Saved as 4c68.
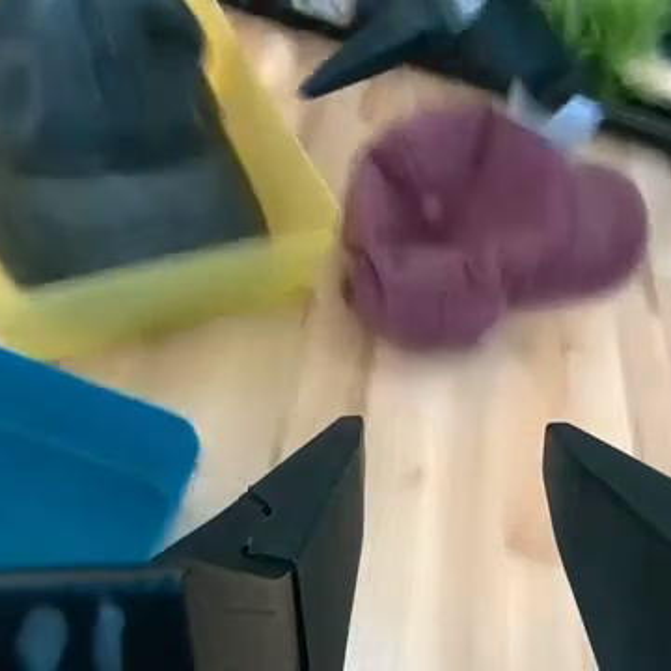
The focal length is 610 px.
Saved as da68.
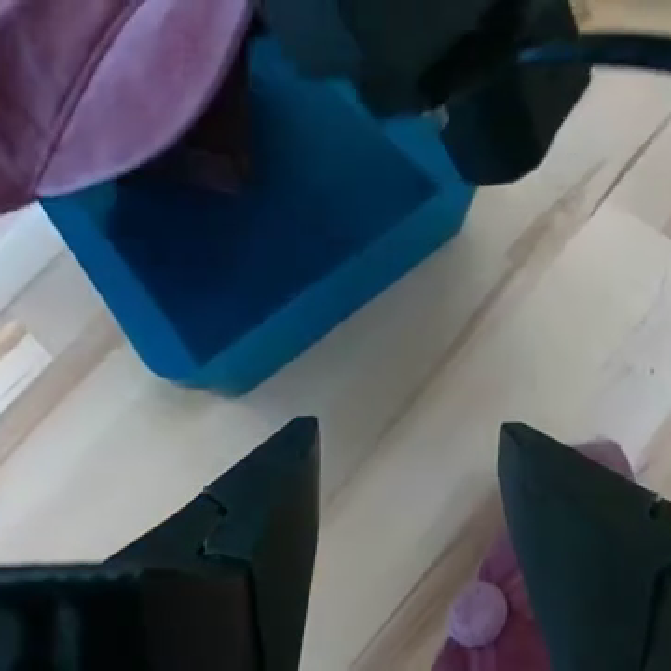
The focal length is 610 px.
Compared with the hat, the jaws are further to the right in the image.
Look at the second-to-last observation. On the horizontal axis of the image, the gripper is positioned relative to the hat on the left.
